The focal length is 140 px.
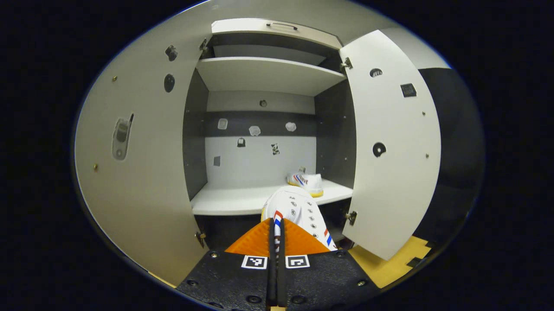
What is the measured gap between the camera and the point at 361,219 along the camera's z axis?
0.31 metres

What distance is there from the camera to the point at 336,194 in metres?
0.35

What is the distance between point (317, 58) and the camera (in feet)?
1.42

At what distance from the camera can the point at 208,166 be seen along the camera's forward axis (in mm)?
482

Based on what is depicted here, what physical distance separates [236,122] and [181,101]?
282 mm

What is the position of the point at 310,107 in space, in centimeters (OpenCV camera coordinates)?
(14.7, -24.6, 56.8)

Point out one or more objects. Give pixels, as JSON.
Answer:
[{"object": "white shoe", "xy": [298, 209]}]

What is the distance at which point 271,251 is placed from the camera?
0.253 ft

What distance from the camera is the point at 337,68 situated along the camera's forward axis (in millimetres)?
381

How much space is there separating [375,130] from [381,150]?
62 millimetres

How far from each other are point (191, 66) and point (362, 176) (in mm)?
547

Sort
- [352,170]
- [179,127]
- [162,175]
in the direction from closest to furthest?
[162,175], [179,127], [352,170]

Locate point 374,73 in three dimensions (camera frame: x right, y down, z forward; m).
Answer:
(0.267, -0.260, 0.237)

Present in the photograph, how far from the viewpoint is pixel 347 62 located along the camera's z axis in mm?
319

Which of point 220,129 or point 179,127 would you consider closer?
point 179,127

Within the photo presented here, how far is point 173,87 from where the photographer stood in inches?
6.40

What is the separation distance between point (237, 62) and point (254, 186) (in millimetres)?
460

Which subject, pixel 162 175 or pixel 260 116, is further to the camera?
pixel 260 116
